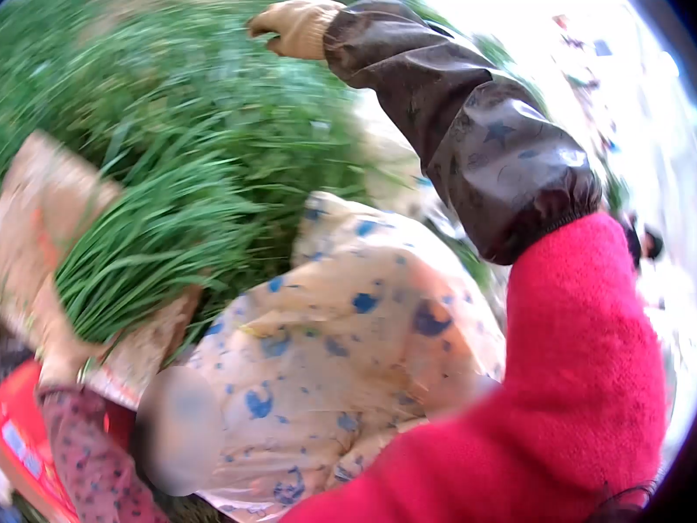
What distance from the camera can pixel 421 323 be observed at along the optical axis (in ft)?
0.952

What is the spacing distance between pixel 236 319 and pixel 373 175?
16.54 inches

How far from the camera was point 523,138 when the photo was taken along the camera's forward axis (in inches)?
4.97

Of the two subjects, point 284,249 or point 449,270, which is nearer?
point 449,270

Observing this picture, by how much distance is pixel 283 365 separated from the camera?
14.93 inches

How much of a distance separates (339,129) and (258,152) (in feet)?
0.585

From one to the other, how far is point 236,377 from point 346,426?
7.35 inches

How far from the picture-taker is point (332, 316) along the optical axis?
370 millimetres

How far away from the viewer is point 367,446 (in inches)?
10.89

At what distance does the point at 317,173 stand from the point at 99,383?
0.560 m

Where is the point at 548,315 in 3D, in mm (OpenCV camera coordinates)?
(105, 27, 107)

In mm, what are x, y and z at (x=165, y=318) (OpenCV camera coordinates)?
(-264, 84, 315)

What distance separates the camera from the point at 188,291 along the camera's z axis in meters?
0.343

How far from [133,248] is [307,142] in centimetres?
35.7

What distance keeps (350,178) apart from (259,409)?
1.570 ft

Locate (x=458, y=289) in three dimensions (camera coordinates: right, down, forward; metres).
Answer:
(0.129, 0.032, 0.292)

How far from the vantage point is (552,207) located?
119mm

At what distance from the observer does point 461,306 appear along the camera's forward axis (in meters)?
0.289

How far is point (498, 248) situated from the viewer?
0.153 metres
